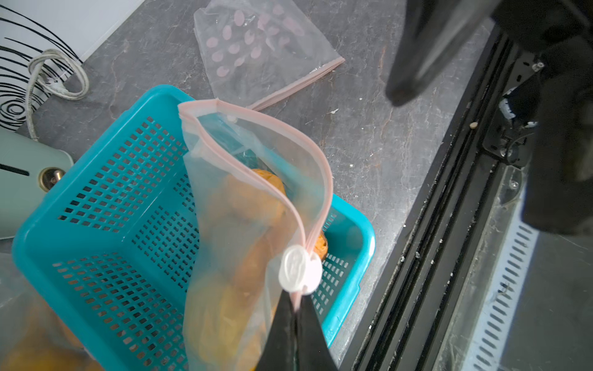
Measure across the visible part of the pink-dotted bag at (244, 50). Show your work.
Real size: about 24.1 cm
Edge pixels: (206, 72), (306, 17)
Apparent size = sqrt((306 - 206)^2 + (72 - 17)^2) = 114 px
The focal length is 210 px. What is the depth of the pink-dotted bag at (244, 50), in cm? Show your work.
Depth = focal length * real size / apparent size = 210 * 24.1 / 114 = 44.4 cm
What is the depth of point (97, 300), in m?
0.24
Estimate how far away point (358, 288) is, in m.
0.21
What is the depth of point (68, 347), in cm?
22.2
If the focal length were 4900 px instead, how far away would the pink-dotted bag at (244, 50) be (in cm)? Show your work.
Depth = focal length * real size / apparent size = 4900 * 24.1 / 114 = 1035.9 cm
